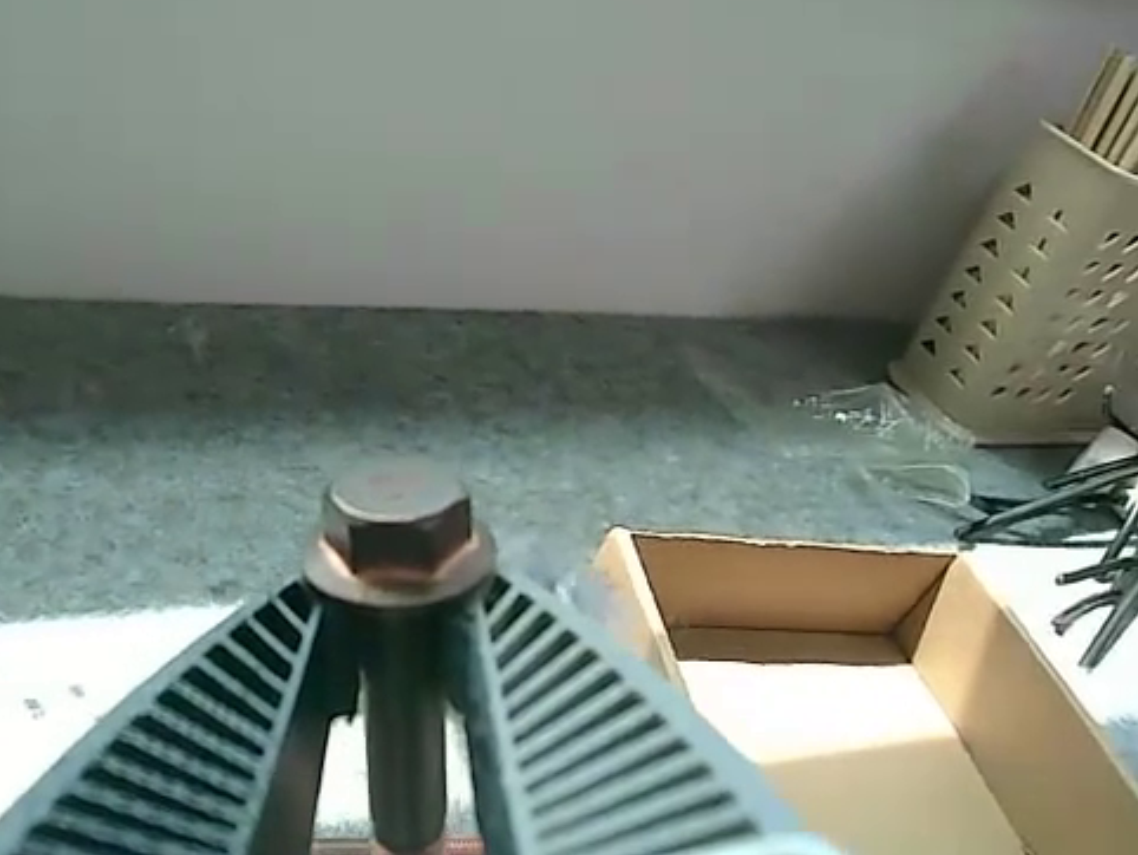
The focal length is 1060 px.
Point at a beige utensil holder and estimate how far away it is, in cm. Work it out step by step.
Position in the image: (1058, 289)
Opposite edges: (977, 432), (1136, 178)
Apparent span = √((1136 - 977)² + (432 - 178)²) = 300 px
Actual span ≈ 14.9 cm
Distance from the camera = focal length · actual span / apparent span = 1060 · 14.9 / 300 = 52.6 cm
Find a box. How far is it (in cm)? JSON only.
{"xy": [775, 586], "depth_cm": 40.4}
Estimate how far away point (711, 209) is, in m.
0.563
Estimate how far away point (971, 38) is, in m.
0.541
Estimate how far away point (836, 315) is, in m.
0.650
